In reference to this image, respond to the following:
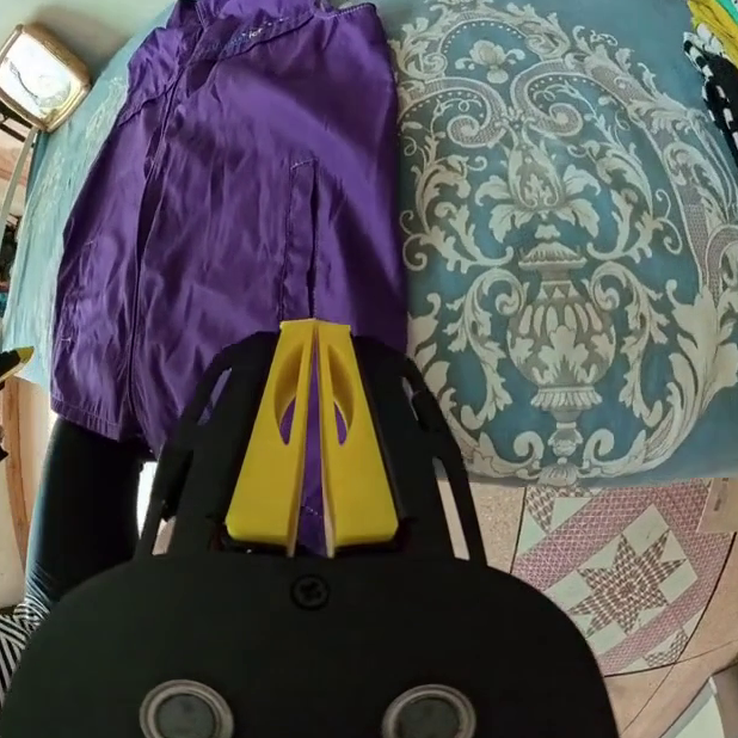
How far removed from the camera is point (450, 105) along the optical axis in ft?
0.689

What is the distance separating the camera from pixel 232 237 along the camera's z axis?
0.275 m

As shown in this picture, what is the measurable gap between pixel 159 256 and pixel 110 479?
1.071ft

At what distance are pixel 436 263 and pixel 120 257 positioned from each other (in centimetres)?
40.8

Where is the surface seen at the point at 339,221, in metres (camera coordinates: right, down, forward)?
(-0.020, -0.111, 0.237)

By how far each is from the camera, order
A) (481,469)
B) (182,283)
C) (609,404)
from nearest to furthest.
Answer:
(609,404)
(481,469)
(182,283)

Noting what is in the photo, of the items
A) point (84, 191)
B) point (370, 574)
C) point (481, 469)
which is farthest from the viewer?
point (84, 191)

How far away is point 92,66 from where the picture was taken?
0.485 metres

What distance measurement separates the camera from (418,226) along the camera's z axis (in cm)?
21.7

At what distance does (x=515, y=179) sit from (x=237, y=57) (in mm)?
380

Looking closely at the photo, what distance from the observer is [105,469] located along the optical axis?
1.215 feet

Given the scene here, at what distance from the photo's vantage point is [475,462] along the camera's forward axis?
20.6 centimetres

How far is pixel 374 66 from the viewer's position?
0.225 m

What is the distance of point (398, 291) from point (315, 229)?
88mm

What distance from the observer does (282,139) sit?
10.13 inches

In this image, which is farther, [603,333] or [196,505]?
[603,333]

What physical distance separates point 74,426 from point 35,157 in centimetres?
106.9

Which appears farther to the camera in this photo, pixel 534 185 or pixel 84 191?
pixel 84 191

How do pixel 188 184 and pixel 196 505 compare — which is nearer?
pixel 196 505

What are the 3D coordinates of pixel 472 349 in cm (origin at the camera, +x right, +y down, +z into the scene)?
(6.4, -1.1, 20.2)

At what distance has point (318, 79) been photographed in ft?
0.801

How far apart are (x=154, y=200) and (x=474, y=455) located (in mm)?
419

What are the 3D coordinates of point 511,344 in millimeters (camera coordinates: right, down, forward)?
(87, -13, 195)
